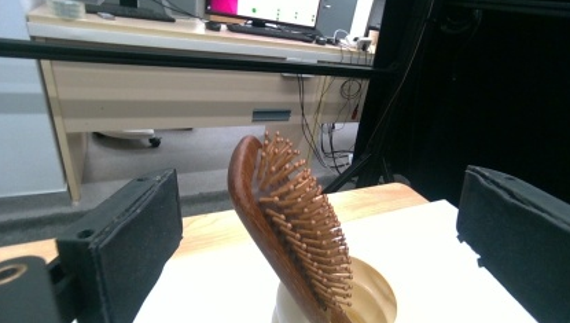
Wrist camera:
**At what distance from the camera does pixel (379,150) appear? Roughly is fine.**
1.5m

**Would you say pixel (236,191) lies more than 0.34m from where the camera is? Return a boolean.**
False

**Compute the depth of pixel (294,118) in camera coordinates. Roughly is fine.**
1.6m

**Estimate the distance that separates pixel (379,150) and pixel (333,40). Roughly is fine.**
0.6m

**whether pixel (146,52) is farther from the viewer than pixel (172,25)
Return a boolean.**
False

